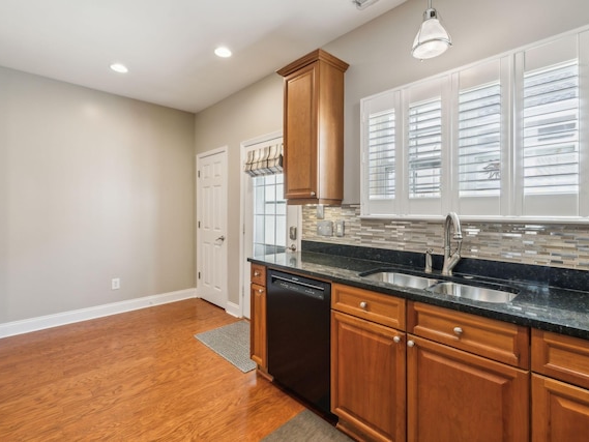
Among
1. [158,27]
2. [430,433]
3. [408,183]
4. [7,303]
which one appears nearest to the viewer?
[430,433]

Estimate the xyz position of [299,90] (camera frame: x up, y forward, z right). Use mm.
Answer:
(1022, 2396, 38)

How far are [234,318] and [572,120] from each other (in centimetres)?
343

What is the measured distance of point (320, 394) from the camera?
6.20ft

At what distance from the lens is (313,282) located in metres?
1.91

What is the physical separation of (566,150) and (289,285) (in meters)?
1.64

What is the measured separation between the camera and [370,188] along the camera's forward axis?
226cm

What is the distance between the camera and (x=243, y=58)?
2.93m

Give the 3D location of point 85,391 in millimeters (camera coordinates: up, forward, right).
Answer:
(-1240, 2185, -1519)

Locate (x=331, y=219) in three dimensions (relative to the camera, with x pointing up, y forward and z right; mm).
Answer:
(8, 2644, 319)

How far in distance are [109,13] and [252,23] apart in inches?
41.8

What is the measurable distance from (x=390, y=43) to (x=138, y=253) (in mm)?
3728

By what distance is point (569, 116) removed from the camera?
1.46 m

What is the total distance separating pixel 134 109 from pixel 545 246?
442 cm

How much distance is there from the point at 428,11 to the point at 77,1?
2335 mm

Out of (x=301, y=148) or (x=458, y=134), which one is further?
(x=301, y=148)

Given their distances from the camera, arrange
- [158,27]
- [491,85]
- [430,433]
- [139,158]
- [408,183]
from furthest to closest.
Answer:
1. [139,158]
2. [158,27]
3. [408,183]
4. [491,85]
5. [430,433]

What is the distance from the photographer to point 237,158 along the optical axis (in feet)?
12.2

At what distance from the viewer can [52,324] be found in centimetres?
336

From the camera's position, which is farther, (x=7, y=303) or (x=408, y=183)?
(x=7, y=303)

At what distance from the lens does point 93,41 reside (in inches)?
103

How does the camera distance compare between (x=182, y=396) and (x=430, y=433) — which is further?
(x=182, y=396)

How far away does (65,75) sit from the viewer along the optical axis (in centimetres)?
325
